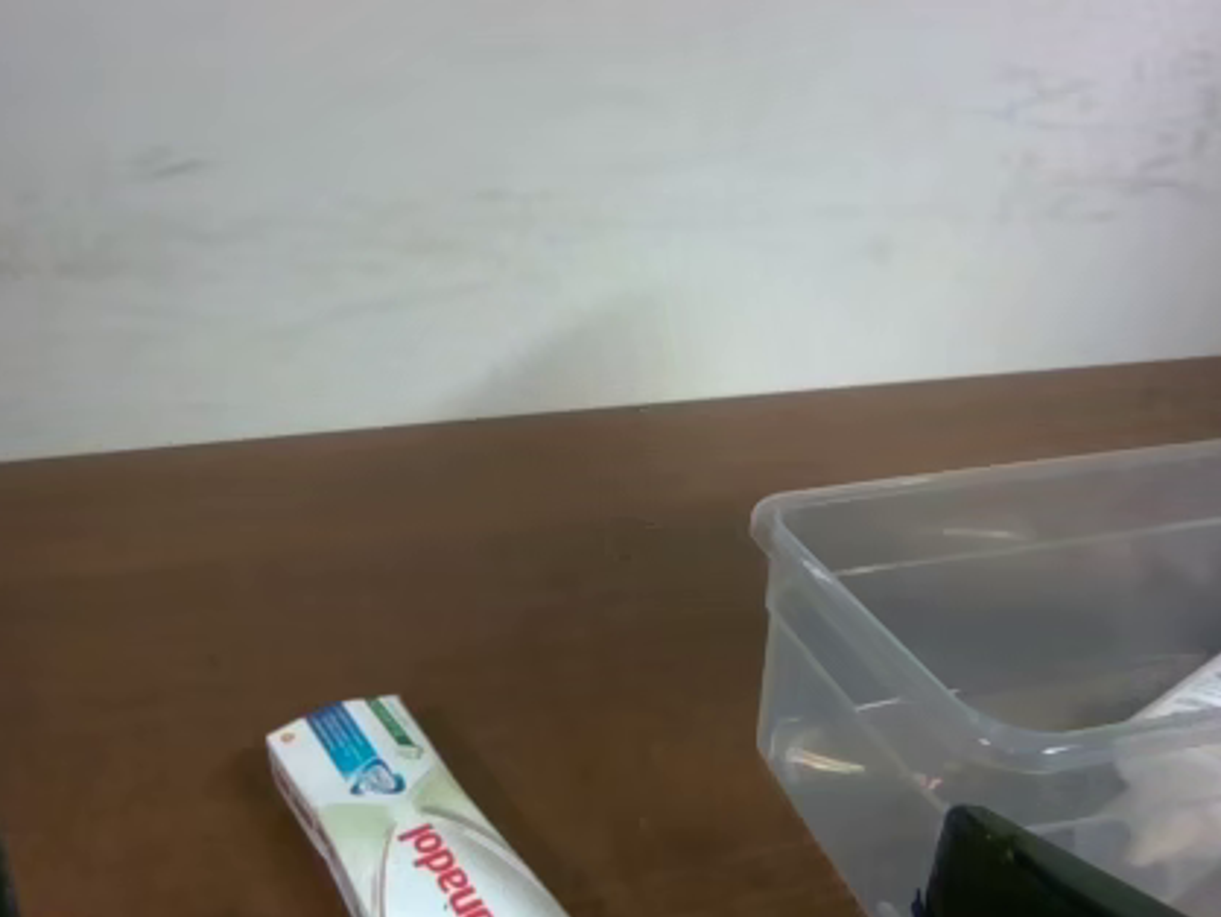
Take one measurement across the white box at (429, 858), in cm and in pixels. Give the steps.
True size: about 4.7 cm
Edges: (348, 901), (490, 826)
Size in pixels = sqrt((490 - 348)^2 + (901 - 826)^2) = 161 px
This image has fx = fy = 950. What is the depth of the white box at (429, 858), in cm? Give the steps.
Depth = focal length * true size / size in pixels = 950 * 4.7 / 161 = 27.7 cm
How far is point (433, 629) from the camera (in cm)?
43.6
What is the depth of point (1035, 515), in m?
0.346
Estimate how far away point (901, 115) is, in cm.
60.5
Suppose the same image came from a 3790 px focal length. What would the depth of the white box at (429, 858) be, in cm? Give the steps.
Depth = focal length * true size / size in pixels = 3790 * 4.7 / 161 = 110.6 cm
